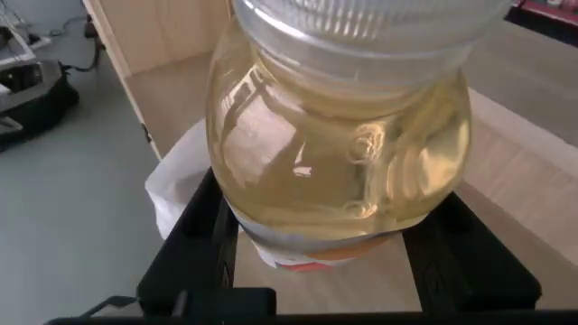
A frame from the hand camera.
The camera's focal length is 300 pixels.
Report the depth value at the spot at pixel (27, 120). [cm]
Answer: It's 159 centimetres away.
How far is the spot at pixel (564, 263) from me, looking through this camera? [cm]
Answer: Somewhere near 43 centimetres.
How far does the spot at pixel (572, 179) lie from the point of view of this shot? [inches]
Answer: Depth: 15 inches.
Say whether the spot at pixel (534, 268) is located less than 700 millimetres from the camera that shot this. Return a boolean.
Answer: true
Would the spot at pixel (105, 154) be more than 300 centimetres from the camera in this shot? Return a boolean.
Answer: false
